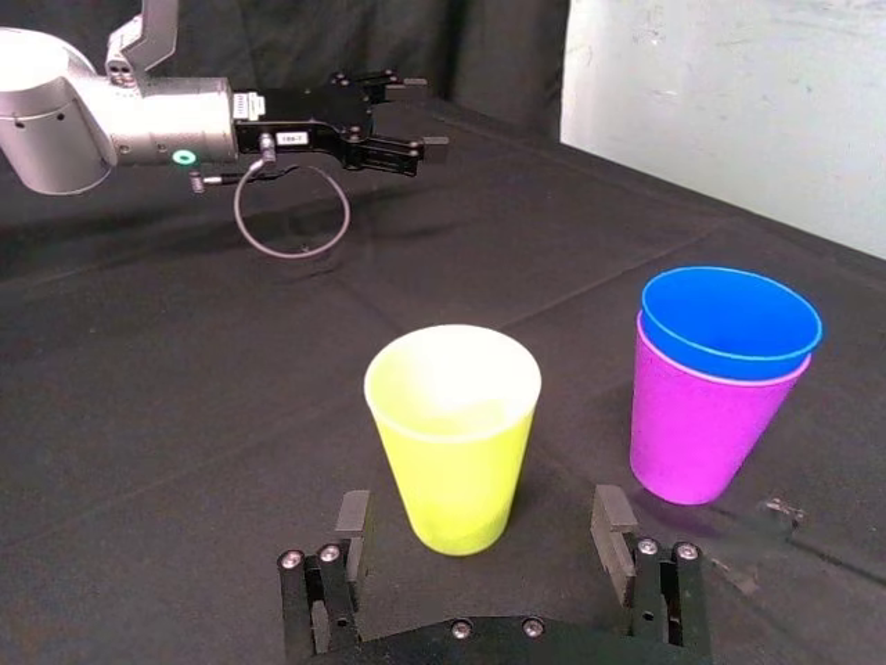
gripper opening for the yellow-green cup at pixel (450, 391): 5.5 cm
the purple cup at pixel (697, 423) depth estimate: 20.9 cm
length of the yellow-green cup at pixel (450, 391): 9.1 cm
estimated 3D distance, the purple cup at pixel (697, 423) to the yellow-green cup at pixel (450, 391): 9.8 cm
